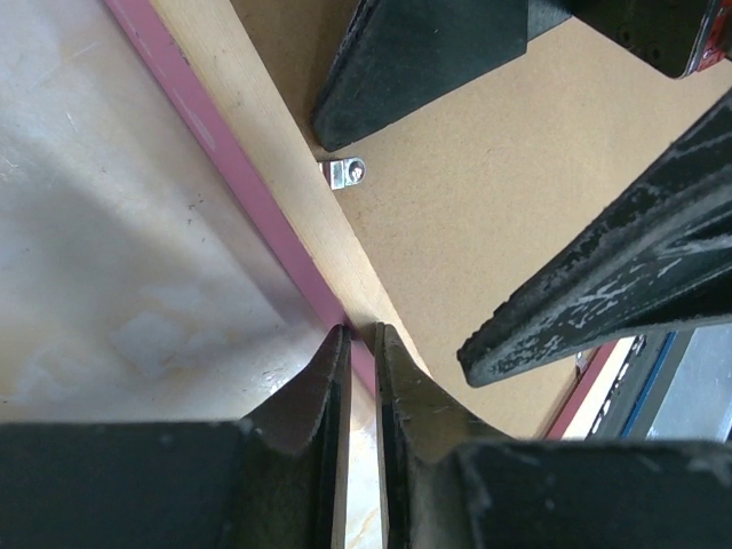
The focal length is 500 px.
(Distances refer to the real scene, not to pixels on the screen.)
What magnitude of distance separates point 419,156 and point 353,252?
0.169 feet

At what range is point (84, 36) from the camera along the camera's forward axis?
0.099 metres

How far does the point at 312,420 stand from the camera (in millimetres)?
81

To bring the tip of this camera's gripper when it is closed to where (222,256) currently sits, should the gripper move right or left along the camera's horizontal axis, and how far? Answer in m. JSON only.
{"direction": "left", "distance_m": 0.037}

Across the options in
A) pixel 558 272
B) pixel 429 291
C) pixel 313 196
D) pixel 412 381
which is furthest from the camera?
pixel 429 291

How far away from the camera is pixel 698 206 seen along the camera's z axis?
2.49 inches

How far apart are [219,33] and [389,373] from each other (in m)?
0.078

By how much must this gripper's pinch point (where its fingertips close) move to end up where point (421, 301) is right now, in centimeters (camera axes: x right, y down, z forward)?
(2.1, -0.9, 3.2)

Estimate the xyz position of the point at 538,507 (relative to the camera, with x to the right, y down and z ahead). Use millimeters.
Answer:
(11, 14, 30)

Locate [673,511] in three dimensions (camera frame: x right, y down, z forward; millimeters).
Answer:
(19, 15, 30)

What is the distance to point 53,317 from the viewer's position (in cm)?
10.7

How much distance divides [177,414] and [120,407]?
0.016 m

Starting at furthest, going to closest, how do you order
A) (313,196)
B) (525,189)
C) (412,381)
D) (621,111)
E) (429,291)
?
(621,111), (525,189), (429,291), (313,196), (412,381)

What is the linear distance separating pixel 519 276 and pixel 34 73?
0.189 meters

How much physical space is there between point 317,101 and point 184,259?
53mm

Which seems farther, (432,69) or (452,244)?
(452,244)

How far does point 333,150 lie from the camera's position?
13.7 cm

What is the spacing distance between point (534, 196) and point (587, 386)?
14.1cm

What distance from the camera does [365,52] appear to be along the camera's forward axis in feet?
0.388

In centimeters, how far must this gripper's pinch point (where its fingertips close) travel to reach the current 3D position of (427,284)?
4.4

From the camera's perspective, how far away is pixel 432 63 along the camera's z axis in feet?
0.418

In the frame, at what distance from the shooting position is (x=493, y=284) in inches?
8.25

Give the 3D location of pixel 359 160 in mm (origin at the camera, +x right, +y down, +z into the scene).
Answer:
(-2, -34, 148)

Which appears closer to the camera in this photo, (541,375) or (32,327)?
(32,327)

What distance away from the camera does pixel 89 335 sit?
0.113m

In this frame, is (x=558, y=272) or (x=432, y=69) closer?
(x=558, y=272)

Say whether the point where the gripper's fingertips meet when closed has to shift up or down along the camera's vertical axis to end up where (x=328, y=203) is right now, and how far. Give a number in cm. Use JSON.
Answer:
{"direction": "up", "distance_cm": 3.7}
